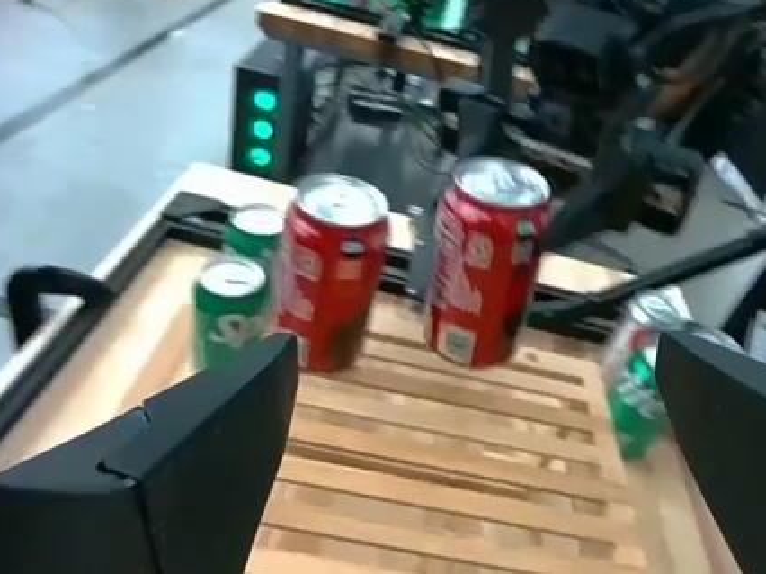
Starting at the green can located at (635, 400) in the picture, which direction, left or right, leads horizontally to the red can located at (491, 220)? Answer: Left
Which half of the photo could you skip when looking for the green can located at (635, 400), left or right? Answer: Left
